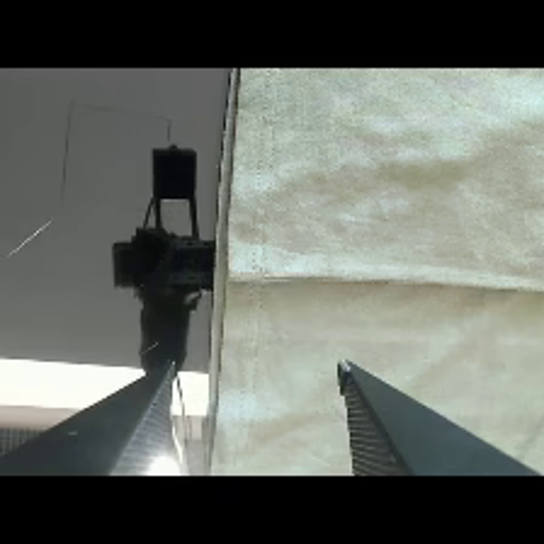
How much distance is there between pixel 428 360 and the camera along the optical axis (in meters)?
0.33

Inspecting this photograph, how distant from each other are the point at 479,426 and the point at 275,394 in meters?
0.12

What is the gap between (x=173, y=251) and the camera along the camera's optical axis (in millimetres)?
300

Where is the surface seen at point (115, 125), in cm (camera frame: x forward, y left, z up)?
(29.3, 7.0, 7.9)

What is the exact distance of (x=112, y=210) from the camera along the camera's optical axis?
29.9 cm

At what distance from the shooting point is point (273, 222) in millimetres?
302

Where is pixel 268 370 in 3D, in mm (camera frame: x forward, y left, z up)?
(318, -8, -48)

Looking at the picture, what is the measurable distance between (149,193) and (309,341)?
0.382 ft

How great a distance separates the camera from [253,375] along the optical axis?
12.50 inches

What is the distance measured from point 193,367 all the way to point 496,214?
187 mm

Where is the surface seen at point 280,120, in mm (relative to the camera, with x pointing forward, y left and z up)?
(296, -13, 83)

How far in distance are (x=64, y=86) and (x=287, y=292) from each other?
15.3cm

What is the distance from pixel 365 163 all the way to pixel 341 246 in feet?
0.15

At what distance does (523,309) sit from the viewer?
0.33m

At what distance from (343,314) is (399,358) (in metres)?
0.04

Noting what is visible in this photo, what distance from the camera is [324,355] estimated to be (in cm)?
32.2

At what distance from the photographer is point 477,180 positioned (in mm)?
317

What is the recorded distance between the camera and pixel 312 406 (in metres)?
0.33
